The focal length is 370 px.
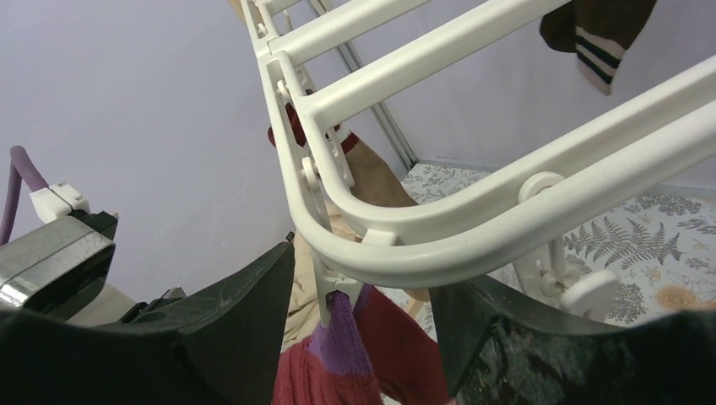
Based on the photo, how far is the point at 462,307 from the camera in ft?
0.32

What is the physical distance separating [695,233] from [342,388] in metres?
0.60

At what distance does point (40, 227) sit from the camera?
0.491 feet

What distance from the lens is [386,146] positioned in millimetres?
976

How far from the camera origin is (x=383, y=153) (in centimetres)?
97.9

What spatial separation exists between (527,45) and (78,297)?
63.5 centimetres

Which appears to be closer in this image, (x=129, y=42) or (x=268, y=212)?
(x=129, y=42)

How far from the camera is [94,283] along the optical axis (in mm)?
169

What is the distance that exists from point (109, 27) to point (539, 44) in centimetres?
67.3

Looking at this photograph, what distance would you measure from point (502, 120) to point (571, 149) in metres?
0.69

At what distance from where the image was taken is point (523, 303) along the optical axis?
0.08 meters

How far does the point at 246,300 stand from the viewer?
8.9 cm

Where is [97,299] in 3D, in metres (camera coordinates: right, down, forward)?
(-0.133, 0.047, 0.182)

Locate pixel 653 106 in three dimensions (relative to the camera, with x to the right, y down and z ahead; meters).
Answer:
(0.073, -0.025, 0.089)

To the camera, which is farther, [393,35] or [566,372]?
[393,35]

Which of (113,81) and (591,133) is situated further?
(113,81)

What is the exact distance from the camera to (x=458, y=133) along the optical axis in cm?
82.5
